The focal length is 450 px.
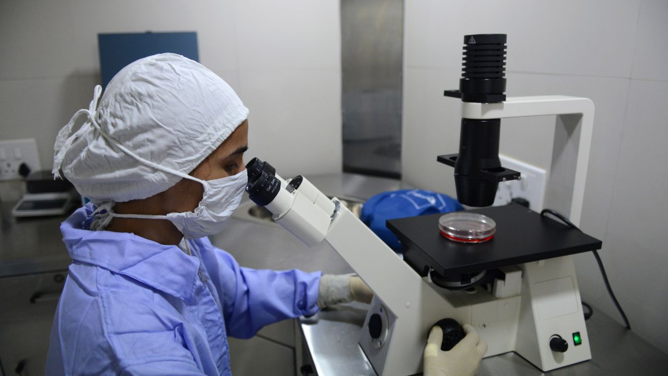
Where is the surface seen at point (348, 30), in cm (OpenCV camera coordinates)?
(7, -74, 210)

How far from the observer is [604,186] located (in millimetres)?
1069

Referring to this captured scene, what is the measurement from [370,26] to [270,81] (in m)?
0.53

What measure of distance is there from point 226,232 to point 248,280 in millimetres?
534

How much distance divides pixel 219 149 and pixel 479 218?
59cm

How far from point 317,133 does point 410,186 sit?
20.8 inches

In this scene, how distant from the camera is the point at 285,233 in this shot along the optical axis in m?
1.64

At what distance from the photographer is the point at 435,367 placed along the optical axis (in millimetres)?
825

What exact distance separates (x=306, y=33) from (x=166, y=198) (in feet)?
4.72

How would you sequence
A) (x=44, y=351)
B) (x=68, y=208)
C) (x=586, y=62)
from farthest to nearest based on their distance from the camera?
(x=68, y=208) > (x=44, y=351) > (x=586, y=62)

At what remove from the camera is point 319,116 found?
218 cm

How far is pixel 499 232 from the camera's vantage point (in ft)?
3.19

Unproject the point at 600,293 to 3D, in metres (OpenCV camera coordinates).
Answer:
(0.67, 0.26, 1.11)

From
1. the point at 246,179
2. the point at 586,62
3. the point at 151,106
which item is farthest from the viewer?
the point at 586,62

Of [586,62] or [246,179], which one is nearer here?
[246,179]

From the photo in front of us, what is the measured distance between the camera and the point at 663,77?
0.90 metres

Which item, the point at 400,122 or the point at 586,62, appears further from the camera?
the point at 400,122

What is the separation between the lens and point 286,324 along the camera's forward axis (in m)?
1.36

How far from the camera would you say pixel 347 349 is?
38.9 inches

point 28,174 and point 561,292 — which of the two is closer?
point 561,292

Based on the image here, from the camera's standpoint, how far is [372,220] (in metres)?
1.50

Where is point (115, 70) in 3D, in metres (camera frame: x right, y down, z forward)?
(-0.84, -0.45, 1.72)

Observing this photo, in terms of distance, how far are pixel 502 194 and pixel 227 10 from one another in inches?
54.7
